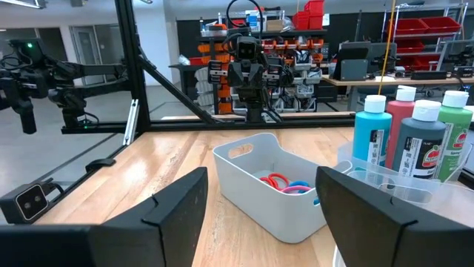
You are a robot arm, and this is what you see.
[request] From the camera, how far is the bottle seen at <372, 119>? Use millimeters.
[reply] 346 millimeters
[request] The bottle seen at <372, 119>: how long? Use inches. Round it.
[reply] 4 inches
